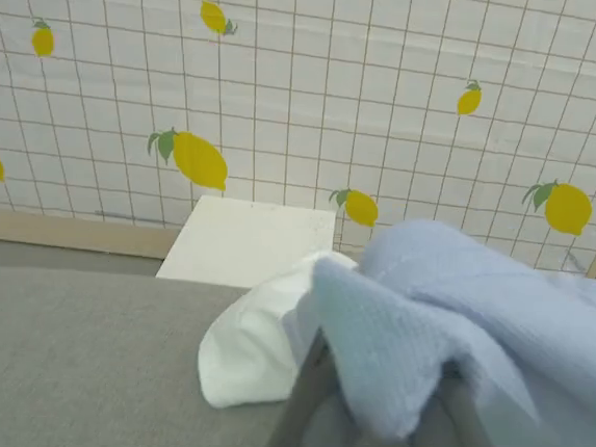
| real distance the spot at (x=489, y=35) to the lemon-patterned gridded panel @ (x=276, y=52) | 291 millimeters |
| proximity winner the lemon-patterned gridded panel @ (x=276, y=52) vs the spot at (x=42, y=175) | the lemon-patterned gridded panel @ (x=276, y=52) |
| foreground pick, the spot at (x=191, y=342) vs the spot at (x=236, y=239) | the spot at (x=191, y=342) |
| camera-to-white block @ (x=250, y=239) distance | 765 millimeters |
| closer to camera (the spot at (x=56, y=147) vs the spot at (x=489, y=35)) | the spot at (x=489, y=35) |
